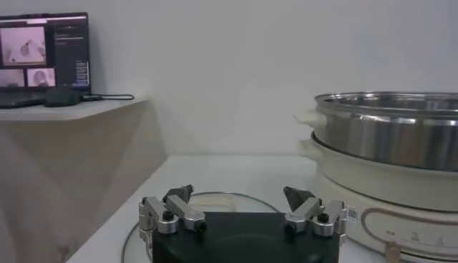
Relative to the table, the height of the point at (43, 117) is 20.1 centimetres.
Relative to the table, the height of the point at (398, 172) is 14.2 centimetres.
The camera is 28.1 centimetres above the table.
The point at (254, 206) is 0.0 centimetres above the table.
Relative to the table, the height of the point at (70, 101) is 22.0 centimetres.
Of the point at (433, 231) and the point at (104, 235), the point at (433, 231) is higher.
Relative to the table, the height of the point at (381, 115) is 21.5 centimetres.
